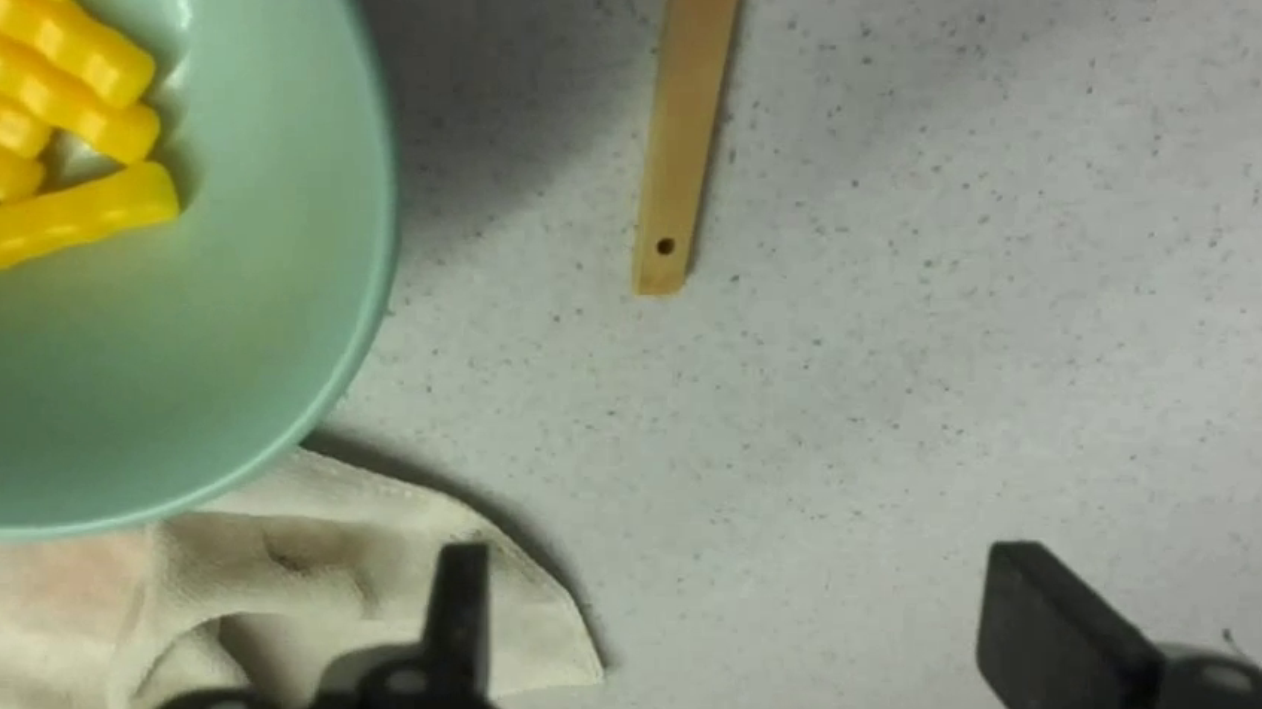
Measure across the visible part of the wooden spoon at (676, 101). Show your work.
Real span: about 1.8 cm
Opposite edges: (651, 98), (722, 108)
Span in the image = sqrt((722 - 651)^2 + (108 - 98)^2) = 72 px
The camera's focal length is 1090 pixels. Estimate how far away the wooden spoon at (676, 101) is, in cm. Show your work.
Depth = focal length * real span / span in the image = 1090 * 1.8 / 72 = 27.2 cm
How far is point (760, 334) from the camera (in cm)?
32.4
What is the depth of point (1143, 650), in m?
0.128
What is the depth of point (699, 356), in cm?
32.7
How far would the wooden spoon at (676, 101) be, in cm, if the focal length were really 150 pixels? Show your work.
Depth = focal length * real span / span in the image = 150 * 1.8 / 72 = 3.8 cm
